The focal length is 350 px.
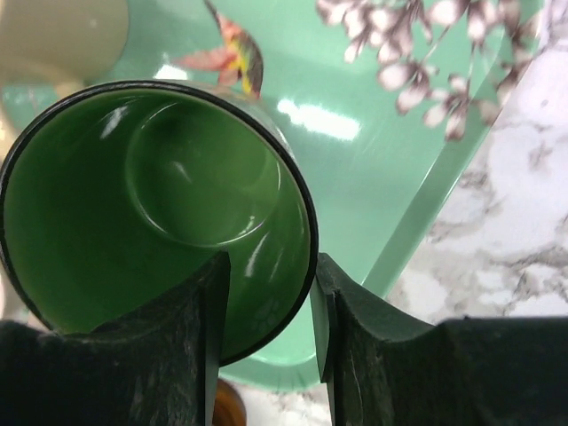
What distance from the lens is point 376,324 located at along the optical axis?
0.073 metres

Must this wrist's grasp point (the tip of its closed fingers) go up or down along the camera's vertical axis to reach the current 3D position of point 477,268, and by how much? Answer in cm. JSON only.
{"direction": "down", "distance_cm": 2.2}

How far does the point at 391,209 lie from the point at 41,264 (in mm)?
194

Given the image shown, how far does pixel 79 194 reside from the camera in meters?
0.136

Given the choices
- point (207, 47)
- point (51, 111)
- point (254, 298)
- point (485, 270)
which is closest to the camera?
point (51, 111)

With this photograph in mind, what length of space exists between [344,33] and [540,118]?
0.464 feet

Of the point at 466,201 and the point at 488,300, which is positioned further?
the point at 488,300

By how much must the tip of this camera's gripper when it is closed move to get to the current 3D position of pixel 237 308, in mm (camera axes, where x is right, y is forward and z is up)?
(-14, -1, -22)

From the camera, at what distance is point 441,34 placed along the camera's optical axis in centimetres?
19.9

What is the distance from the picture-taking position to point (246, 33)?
7.52 inches

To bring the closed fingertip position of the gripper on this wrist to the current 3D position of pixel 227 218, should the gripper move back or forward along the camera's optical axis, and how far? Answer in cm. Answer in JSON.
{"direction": "forward", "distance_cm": 3.1}

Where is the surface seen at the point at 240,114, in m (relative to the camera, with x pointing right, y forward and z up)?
(-0.013, 0.098, 0.028)

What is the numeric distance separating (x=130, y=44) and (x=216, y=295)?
155 millimetres

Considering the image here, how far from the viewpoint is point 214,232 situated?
180mm

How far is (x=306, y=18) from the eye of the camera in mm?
191

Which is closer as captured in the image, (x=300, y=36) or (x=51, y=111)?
(x=51, y=111)

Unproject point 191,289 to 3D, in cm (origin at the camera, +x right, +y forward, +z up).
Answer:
(-2.7, 9.9, -2.1)

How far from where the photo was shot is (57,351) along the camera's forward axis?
0.038 metres

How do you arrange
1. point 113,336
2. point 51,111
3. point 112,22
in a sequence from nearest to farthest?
point 113,336 < point 51,111 < point 112,22

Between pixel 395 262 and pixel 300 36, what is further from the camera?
pixel 395 262

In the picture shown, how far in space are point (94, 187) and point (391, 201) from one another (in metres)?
0.173

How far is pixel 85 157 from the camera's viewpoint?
0.438ft

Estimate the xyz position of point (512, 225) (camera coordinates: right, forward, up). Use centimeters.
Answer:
(16.3, 24.9, -0.8)

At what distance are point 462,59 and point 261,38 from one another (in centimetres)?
11.9

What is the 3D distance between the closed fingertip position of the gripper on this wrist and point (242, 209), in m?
0.040

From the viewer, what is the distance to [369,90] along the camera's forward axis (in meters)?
0.206

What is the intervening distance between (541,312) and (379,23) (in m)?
0.254
